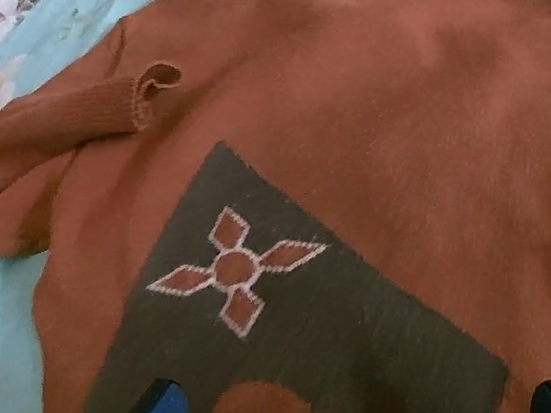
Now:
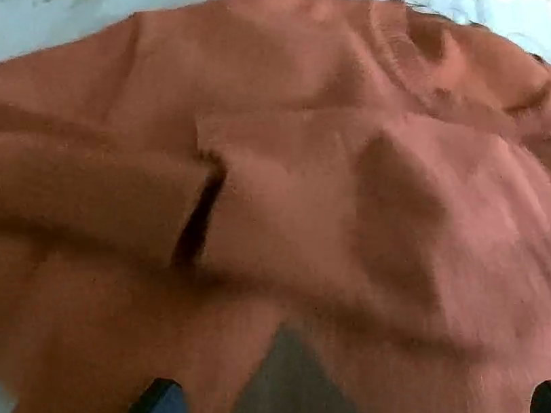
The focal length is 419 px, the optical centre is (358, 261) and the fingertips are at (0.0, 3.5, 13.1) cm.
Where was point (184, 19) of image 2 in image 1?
[153, 9]
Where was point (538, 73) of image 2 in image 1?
out of view
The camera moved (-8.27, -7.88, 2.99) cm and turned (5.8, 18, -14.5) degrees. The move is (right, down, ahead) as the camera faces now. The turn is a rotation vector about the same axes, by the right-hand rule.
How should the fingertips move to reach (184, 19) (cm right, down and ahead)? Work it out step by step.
In image 1: (153, 9)
Lens distortion: too large to triangulate
Estimated depth ~ 18.1 cm
Right of the camera ~ -9.2 cm
Down from the camera ~ -12.8 cm
From the fingertips = (right, down, depth) - fingertips = (-9.2, -12.8, 18.1) - (0.0, 3.5, 13.1) = (-9.2, -16.3, 5.0) cm
Between the fingers? no
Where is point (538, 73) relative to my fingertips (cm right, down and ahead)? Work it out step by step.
In image 1: out of view, so can't triangulate
Estimated depth ~ 26.3 cm
Right of the camera ~ 13.1 cm
Down from the camera ~ -13.7 cm
From the fingertips = (right, down, depth) - fingertips = (13.1, -13.7, 26.3) - (0.0, 3.5, 13.1) = (13.1, -17.2, 13.2) cm
Between the fingers? no
